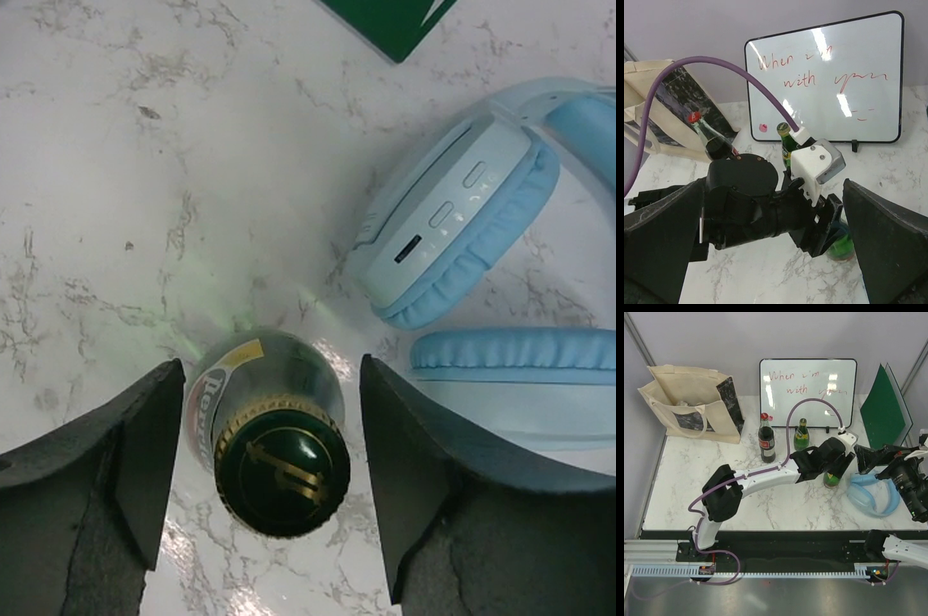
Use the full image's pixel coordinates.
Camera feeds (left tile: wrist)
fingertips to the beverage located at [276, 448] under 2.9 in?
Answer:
Yes.
